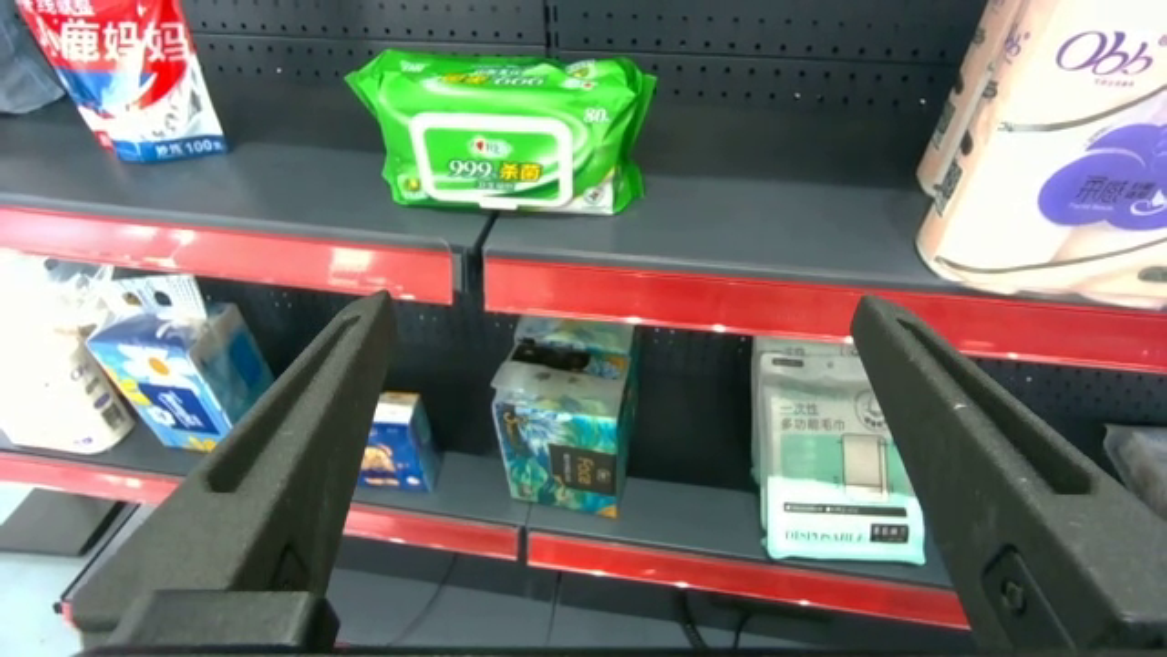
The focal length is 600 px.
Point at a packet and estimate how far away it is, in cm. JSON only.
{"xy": [115, 42], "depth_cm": 49.0}
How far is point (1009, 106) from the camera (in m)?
0.339
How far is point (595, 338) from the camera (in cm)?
65.5
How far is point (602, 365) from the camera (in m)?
0.627
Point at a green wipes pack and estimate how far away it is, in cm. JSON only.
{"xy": [507, 128], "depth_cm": 41.5}
